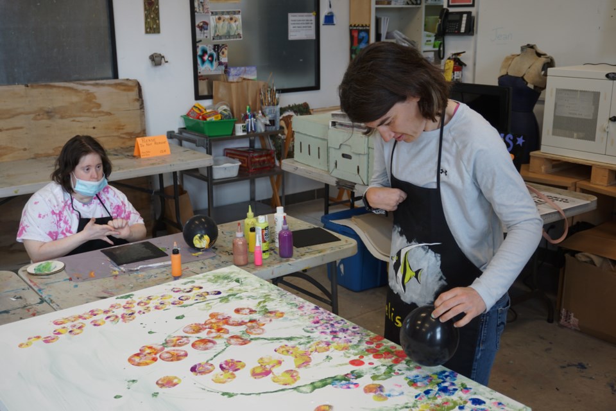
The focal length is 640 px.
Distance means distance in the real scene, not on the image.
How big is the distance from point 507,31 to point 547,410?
102 inches

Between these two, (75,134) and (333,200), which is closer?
(75,134)

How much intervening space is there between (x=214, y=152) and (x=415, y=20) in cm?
236

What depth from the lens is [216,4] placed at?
497cm

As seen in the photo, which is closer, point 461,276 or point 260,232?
point 461,276

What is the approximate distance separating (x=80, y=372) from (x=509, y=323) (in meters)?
2.62

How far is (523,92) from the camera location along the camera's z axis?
3.92 metres

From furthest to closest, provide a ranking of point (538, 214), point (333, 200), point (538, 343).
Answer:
point (333, 200) > point (538, 343) > point (538, 214)

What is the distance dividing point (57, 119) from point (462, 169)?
346cm

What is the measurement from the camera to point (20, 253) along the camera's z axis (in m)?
4.42

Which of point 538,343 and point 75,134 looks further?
point 75,134

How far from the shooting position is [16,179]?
3.65 meters

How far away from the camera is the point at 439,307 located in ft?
4.77

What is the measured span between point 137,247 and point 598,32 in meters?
2.97

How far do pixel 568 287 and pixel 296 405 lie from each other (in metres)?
2.48

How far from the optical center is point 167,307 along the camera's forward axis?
6.35 ft

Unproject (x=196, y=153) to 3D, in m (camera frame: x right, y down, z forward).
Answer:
(-0.78, -0.36, 4.44)

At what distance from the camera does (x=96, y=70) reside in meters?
4.55

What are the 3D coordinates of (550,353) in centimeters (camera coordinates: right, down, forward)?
(122, 75, 323)

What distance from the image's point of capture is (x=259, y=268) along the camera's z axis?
2309mm

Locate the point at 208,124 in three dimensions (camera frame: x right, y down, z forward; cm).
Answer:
(-73, -59, 467)

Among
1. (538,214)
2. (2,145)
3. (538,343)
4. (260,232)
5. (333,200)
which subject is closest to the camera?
(538,214)

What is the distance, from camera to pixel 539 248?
4238 mm
